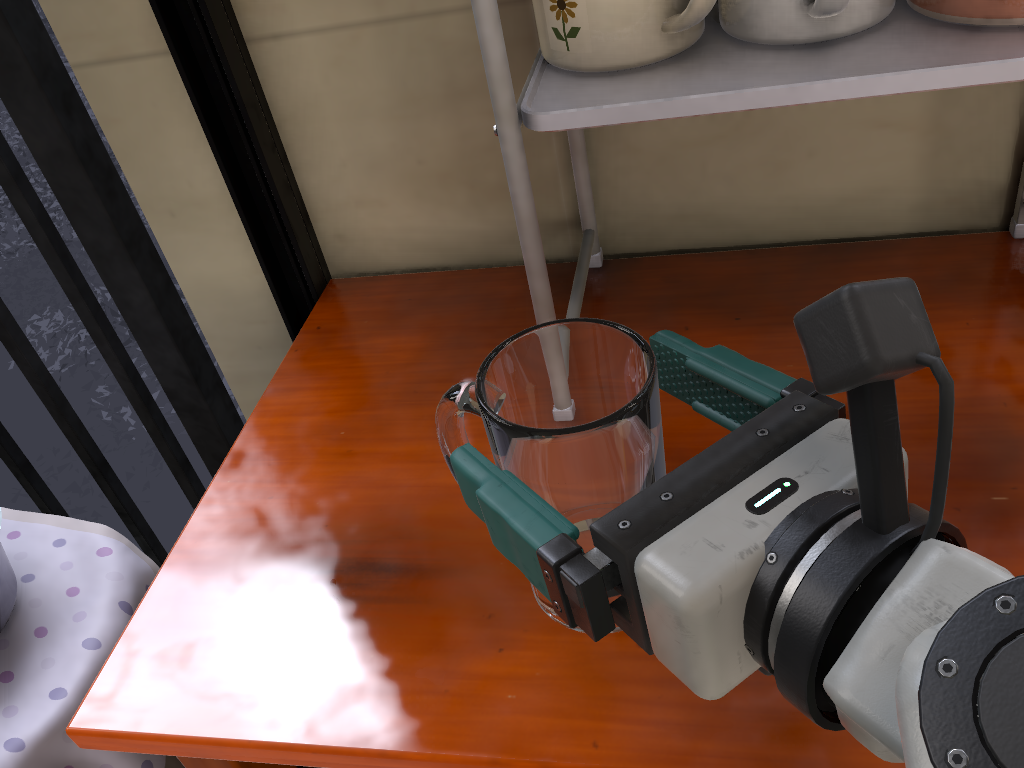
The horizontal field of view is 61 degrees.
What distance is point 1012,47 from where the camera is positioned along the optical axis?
0.376 metres

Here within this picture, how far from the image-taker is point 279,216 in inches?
27.21

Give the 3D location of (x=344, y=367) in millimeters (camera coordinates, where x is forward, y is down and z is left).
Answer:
(632, -12, 121)

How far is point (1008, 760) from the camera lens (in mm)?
135

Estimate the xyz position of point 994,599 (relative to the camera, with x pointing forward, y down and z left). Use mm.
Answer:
(147, 36, -81)

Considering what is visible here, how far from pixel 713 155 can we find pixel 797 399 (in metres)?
0.358

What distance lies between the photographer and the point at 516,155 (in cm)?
42.5

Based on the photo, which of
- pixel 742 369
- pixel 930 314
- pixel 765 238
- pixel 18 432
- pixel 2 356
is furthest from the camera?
pixel 2 356

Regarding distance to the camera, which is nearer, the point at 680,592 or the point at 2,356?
the point at 680,592

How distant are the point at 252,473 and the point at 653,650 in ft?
1.136

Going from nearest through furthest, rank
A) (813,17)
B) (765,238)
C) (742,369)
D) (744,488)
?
1. (744,488)
2. (742,369)
3. (813,17)
4. (765,238)

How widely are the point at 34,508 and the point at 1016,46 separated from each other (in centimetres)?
633.6

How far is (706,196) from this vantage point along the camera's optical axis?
64.4cm

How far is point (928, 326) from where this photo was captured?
0.723 feet

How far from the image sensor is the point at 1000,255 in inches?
23.28

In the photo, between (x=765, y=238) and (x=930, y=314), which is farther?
(x=765, y=238)

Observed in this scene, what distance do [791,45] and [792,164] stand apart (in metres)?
0.202

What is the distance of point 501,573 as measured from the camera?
0.458 metres

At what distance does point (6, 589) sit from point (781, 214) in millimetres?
768

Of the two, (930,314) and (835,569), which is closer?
(835,569)

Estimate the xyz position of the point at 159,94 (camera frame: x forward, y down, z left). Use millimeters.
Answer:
(665, -220, 268)

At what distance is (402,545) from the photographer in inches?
19.14

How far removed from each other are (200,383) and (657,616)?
81.9 cm
